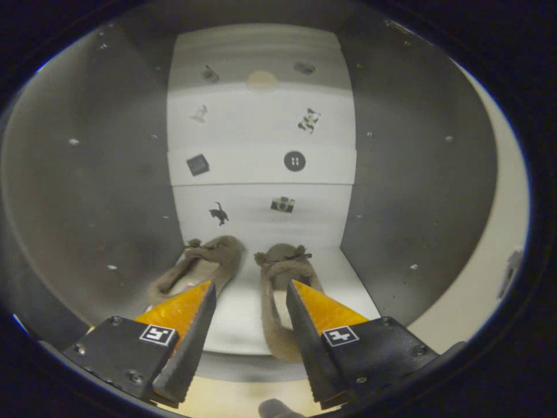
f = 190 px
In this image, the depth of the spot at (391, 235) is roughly 23cm.
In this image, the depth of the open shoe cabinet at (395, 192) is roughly 23cm.
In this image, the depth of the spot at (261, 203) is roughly 36cm.
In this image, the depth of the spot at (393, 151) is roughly 22cm.
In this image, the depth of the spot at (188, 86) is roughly 25cm.
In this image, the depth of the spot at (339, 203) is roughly 37cm.
